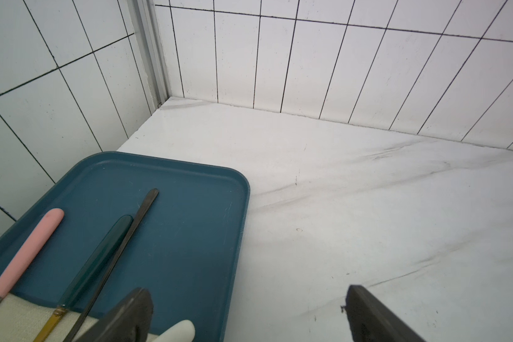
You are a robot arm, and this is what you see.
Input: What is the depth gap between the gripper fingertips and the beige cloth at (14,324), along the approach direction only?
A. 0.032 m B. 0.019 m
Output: A.
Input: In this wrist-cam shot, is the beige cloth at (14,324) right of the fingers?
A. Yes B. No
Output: B.
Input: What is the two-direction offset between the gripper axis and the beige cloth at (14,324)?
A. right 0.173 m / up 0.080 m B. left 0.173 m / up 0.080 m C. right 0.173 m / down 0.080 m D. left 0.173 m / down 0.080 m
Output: D.
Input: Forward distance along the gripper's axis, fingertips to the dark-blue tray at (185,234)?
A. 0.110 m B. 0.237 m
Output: A.
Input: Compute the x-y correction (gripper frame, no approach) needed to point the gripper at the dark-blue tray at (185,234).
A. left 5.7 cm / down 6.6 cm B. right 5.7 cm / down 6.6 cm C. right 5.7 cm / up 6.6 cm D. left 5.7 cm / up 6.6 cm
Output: A.
